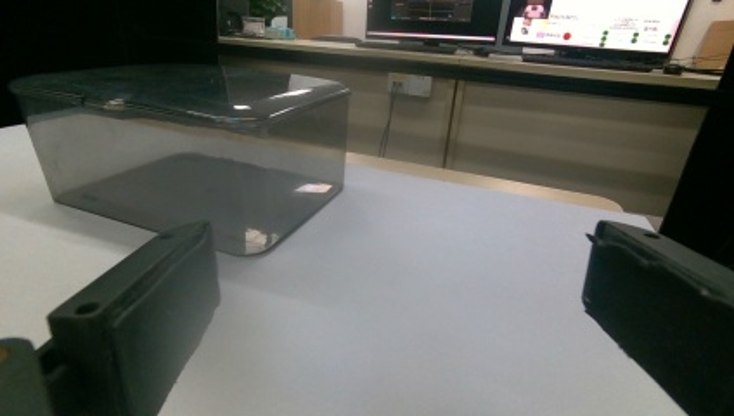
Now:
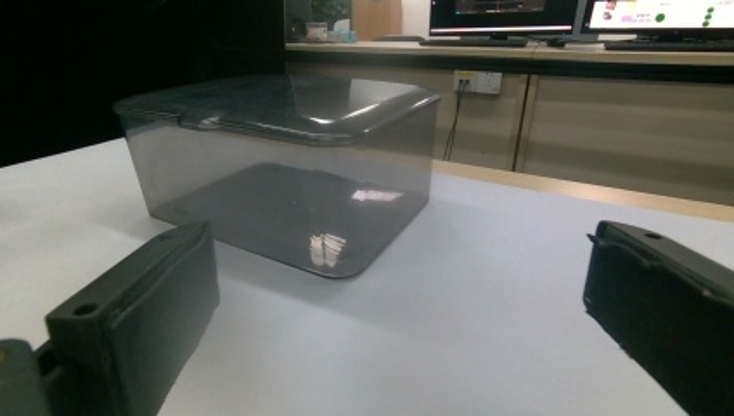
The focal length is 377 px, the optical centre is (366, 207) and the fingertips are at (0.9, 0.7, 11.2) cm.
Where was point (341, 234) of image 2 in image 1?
[252, 216]
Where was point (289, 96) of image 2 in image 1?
[202, 82]
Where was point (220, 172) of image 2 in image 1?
[130, 155]
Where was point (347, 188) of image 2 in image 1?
[263, 174]
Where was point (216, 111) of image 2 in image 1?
[123, 93]
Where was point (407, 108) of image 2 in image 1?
[317, 98]
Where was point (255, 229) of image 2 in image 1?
[168, 213]
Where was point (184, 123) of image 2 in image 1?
[88, 105]
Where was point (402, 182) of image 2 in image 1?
[316, 171]
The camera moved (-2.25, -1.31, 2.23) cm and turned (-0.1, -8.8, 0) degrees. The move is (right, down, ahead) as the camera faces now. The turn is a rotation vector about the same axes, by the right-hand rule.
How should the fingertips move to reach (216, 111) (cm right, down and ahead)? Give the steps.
In image 1: (123, 93)
Lens distortion: small, but the point shifts too little to triangulate reliably
Depth by eye ≈ 25.3 cm
Right of the camera = (x - centre x) * depth / focal length = (216 - 366) * 25.3 / 377 = -10.1 cm
Down from the camera = (y - centre y) * depth / focal length = (111 - 207) * 25.3 / 377 = -6.4 cm
Offset = (right, down, depth) - fingertips = (-10.1, -6.4, 25.3) - (0.9, 0.7, 11.2) = (-11.0, -7.1, 14.1) cm
Is that point where the fingertips would close? no
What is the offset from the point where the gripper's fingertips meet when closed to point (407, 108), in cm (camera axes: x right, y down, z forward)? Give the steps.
In image 1: (317, 98)
Lens distortion: small
Corrected for the turn = (317, 98) rotated by (0.1, 8.8, 0) degrees = (375, 98)
Shift in x = 375 - 407 = -32 px
Pixels from centre = 375 - 366 = 9 px
Depth = (focal length * move right - pixels from centre * move ahead) / shift = (377 * (-2.25) - 9 * 2.23) / (-32) = (-848.25 - 20.07) / (-32) = -868.32 / (-32) = 27.1 cm
Right of the camera = (x - centre x) * depth / focal length = (407 - 366) * 27.1 / 377 = 2.9 cm
Down from the camera = (y - centre y) * depth / focal length = (108 - 207) * 27.1 / 377 = -7.1 cm
Offset = (right, down, depth) - fingertips = (2.9, -7.1, 27.1) - (0.9, 0.7, 11.2) = (2.0, -7.8, 15.9) cm
Is that point where the fingertips would close? no
